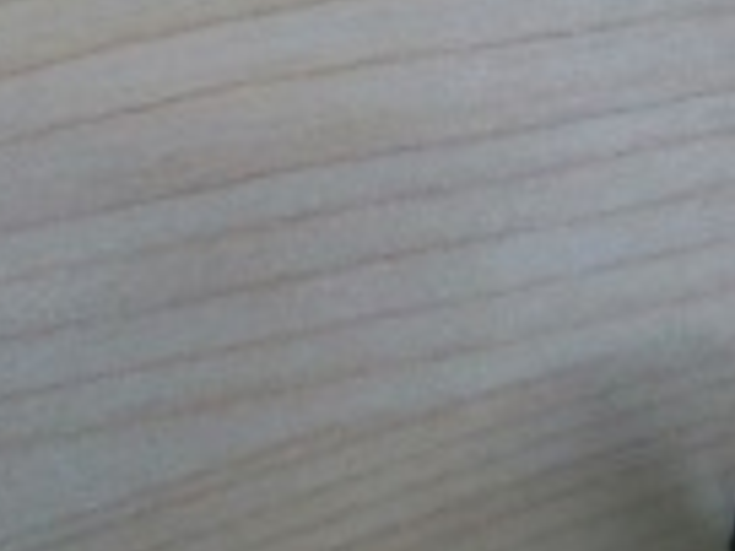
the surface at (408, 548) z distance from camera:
4 inches.
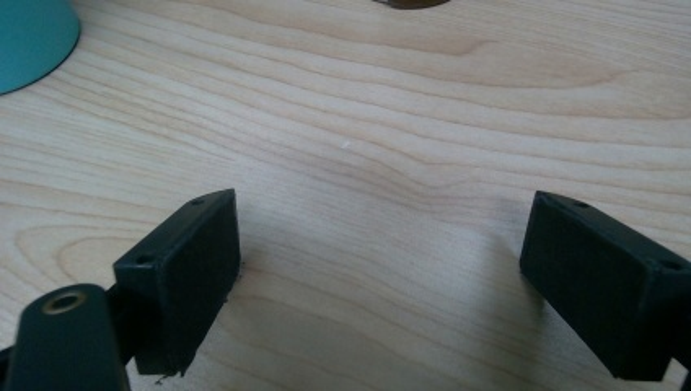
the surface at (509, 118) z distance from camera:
5 inches.
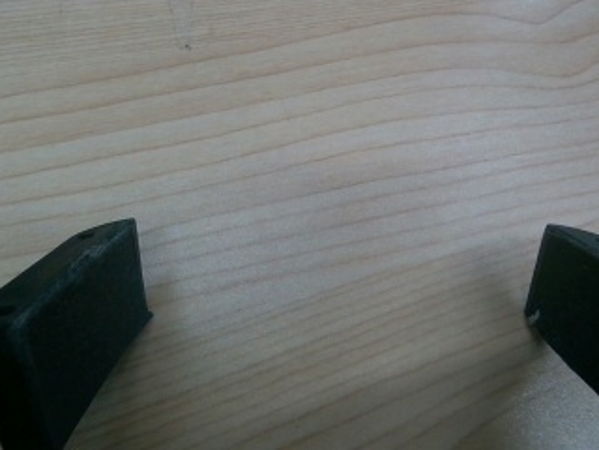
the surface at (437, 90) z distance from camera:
5 inches.
